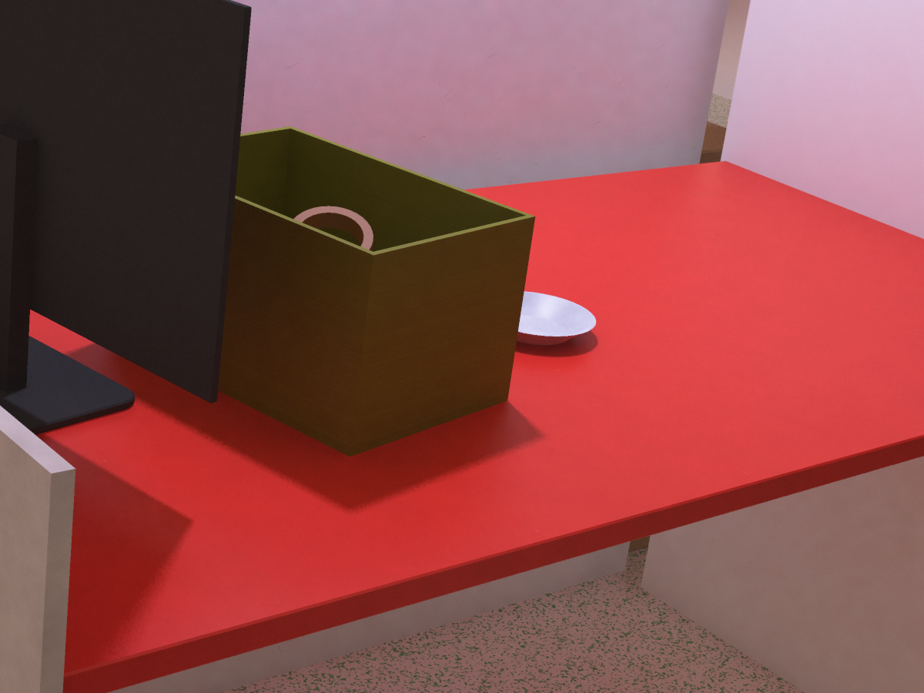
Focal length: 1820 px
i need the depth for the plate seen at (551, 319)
231 centimeters
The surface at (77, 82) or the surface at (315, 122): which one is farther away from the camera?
The surface at (315, 122)
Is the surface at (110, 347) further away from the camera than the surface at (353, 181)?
No
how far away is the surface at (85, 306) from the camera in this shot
181 centimeters
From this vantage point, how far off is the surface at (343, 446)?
187 centimeters
